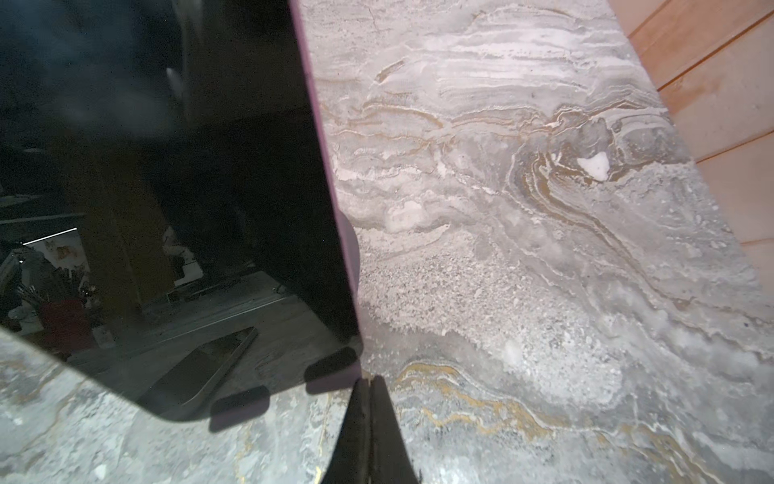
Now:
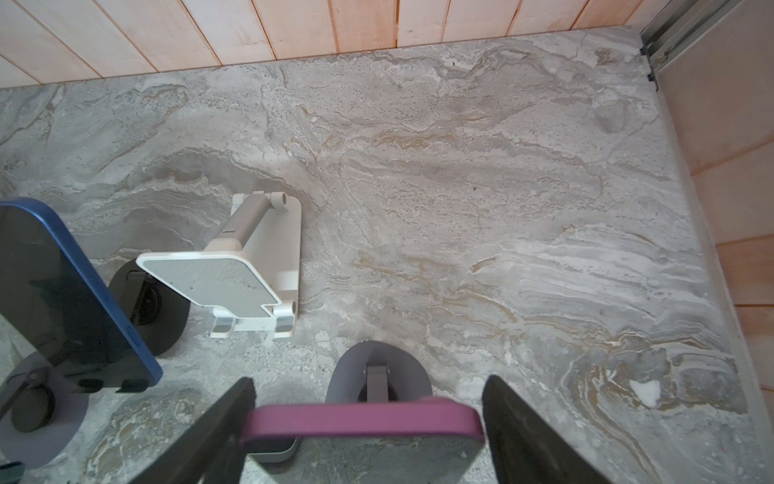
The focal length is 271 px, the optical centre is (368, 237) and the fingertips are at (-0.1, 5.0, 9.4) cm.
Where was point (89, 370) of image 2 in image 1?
out of view
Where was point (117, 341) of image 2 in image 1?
out of view
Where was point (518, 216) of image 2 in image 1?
[420, 11]
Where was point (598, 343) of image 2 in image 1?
[537, 128]
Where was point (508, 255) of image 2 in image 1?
[417, 55]
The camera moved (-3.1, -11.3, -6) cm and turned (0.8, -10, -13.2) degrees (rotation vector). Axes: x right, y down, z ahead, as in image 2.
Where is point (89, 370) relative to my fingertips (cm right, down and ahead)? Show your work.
Same point in image 1: out of view, so can't triangulate
Depth ≈ 20.0 cm
Right of the camera ≈ -20.6 cm
Down from the camera ≈ 9.3 cm
From the fingertips = (right, down, depth) − fingertips = (-20.6, 9.3, 20.0) − (-0.1, 5.0, 9.4) = (-20.5, 4.3, 10.6) cm
Between the fingers? no
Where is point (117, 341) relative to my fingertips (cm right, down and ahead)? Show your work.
Same point in image 1: out of view, so can't triangulate
Depth ≈ 18.2 cm
Right of the camera ≈ -16.8 cm
Down from the camera ≈ 6.6 cm
From the fingertips = (right, down, depth) − fingertips = (-16.8, 6.6, 18.2) − (-0.1, 5.0, 9.4) = (-16.7, 1.6, 8.8) cm
Between the fingers? no
